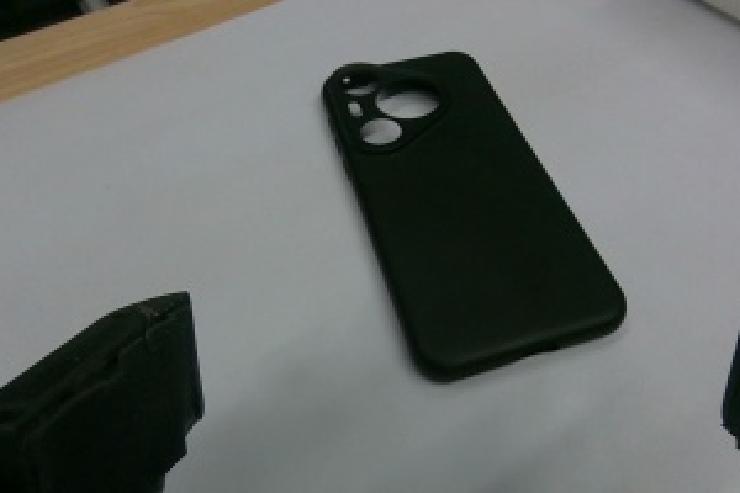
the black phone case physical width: 7.5 centimetres
